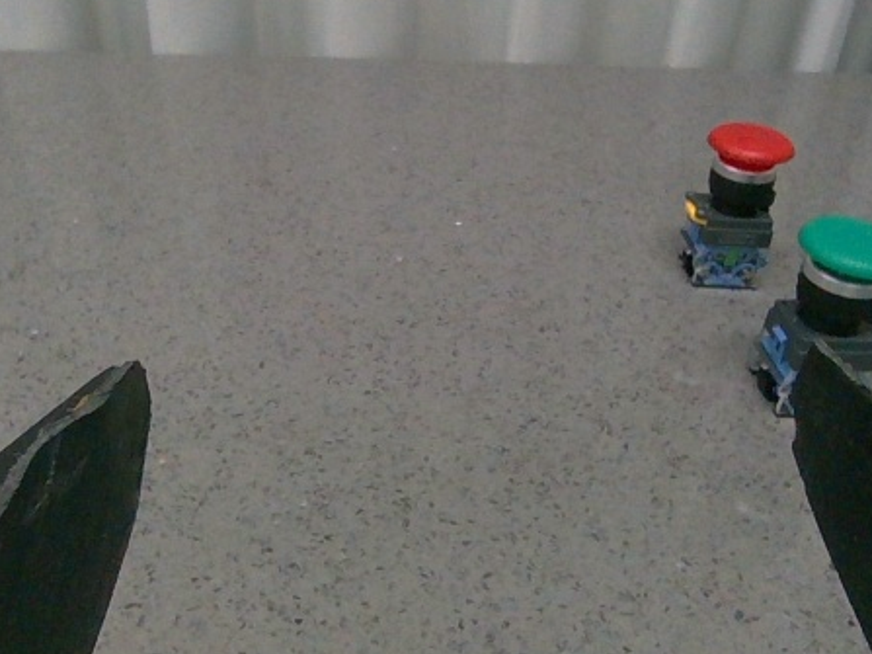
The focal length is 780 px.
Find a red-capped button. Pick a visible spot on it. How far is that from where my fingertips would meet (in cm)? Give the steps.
Where the fingertips would meet: at (454, 380), depth ≈ 10.2 cm
Red-capped button: at (752, 147), depth ≈ 35.4 cm
Forward = object depth − fingertip depth = 35.4 − 10.2 = 25.2 cm
Right of the fingertips ≈ 15.9 cm
Down from the fingertips ≈ -5.3 cm
Total distance = √(forward² + right² + down²) = √(25.2² + 15.9² + (-5.3)²) = 30.3 cm
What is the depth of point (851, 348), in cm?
29.5
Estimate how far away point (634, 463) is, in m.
0.286
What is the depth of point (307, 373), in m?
0.329
